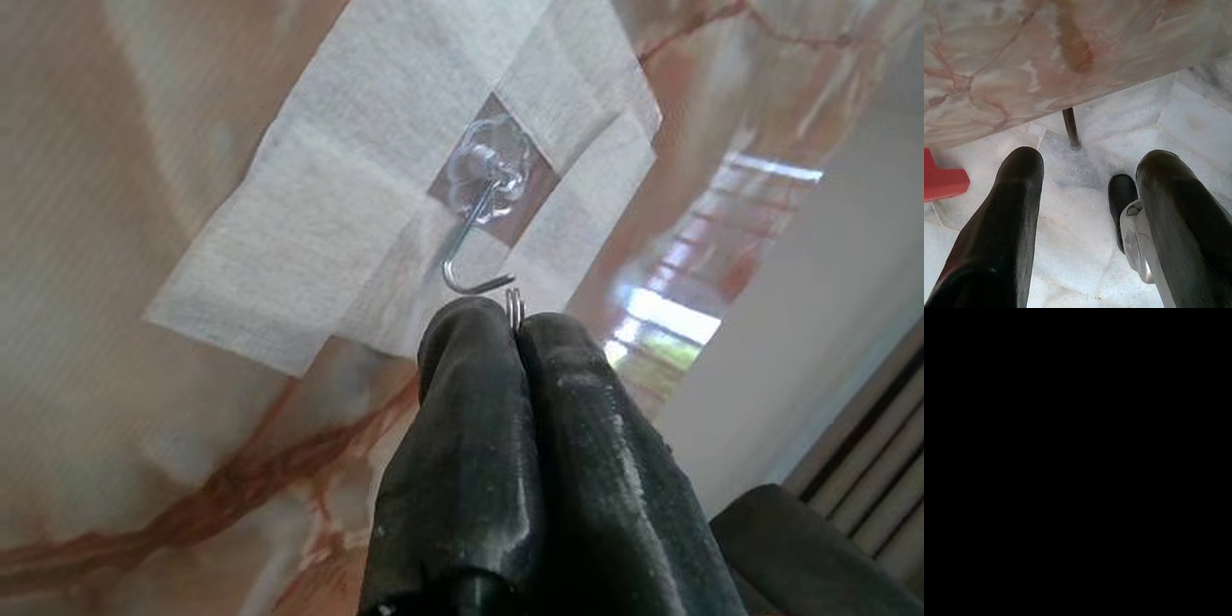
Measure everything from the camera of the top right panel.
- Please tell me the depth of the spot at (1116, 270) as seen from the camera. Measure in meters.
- Depth: 0.65 meters.
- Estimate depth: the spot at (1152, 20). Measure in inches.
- The spot at (1152, 20) sits about 7 inches away.
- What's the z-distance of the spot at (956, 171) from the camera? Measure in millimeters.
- It's roughly 651 millimeters from the lens.
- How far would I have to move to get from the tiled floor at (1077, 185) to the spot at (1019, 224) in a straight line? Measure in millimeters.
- My estimate is 600 millimeters.
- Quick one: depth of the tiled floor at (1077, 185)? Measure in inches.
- 26 inches, roughly.
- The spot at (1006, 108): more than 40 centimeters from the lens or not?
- Nope
